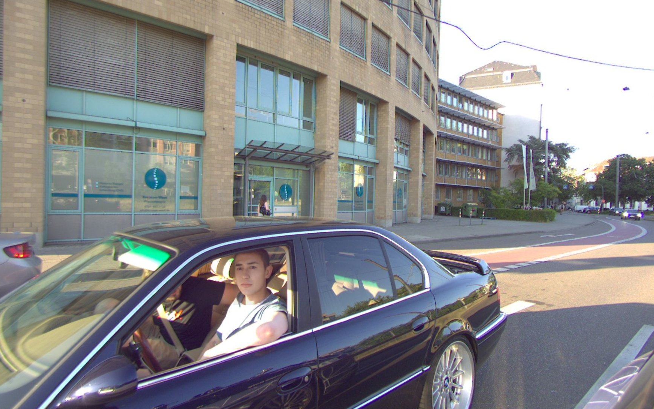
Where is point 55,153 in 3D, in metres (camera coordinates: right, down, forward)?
(-7.90, -1.43, 10.52)

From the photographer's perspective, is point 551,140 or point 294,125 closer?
point 294,125

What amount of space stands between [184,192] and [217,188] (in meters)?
1.18

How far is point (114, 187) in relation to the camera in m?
11.5

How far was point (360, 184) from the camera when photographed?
19968 millimetres

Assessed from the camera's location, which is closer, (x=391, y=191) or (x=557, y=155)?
(x=391, y=191)

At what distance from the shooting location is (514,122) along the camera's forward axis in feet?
203

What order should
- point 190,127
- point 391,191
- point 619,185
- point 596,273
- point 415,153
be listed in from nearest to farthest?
point 596,273 → point 190,127 → point 391,191 → point 415,153 → point 619,185

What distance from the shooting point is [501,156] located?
204 ft

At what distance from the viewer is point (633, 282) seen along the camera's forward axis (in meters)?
7.62

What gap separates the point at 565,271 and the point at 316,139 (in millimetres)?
11055

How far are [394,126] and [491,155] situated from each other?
43.2 meters

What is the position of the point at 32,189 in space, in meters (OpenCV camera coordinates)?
(-7.83, -0.37, 9.61)

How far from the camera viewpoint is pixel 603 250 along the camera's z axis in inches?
539

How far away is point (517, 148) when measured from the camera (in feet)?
182

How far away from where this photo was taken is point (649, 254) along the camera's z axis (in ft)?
41.5

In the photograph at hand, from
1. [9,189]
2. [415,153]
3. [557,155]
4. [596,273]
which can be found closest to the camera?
[596,273]

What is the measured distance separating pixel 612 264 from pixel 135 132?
1441cm

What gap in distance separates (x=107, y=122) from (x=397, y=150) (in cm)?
1696

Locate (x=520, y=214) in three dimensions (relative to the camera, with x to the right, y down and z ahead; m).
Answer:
(17.85, 0.85, 35.09)

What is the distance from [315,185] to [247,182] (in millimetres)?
4019

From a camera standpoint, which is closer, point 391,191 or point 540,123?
point 391,191

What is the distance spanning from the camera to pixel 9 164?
368 inches
